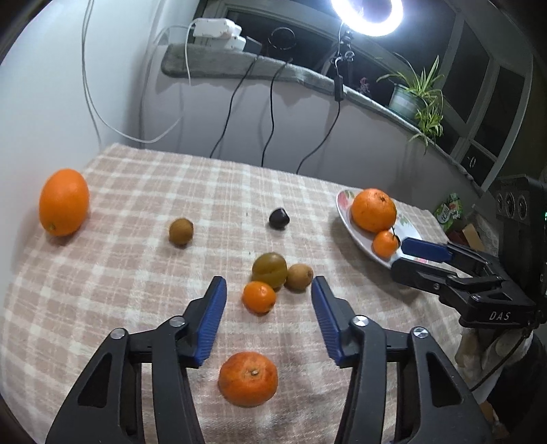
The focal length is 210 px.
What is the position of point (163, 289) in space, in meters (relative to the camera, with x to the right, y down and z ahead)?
(-0.088, 0.052, 0.155)

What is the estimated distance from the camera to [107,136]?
276 millimetres

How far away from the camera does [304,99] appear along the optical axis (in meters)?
0.431

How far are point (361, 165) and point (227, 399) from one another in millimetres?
645

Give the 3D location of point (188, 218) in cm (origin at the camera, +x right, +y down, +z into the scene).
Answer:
(-9.1, -1.1, 22.3)

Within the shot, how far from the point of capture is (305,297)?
19.2 centimetres

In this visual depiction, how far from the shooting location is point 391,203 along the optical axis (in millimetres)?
270

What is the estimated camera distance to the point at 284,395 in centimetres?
11.8

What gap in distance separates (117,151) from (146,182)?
0.370ft

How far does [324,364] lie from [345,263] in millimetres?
130

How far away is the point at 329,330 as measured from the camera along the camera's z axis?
0.259ft

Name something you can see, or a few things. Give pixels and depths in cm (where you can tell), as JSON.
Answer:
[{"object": "plain white wall", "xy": [113, 85]}, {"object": "beige-and-white checked tablecloth", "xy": [143, 191], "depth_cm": 23.0}, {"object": "pale pot", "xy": [404, 102], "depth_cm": 48.9}, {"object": "grey stone window ledge", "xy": [259, 67]}, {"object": "glowing ring light", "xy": [368, 15]}]

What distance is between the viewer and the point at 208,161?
319 millimetres

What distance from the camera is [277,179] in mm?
339

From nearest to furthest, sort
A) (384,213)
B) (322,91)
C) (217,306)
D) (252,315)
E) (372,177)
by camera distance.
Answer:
1. (217,306)
2. (252,315)
3. (384,213)
4. (322,91)
5. (372,177)

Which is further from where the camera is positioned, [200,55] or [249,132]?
[249,132]

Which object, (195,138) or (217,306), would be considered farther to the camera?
(195,138)

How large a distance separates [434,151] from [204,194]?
0.772 meters
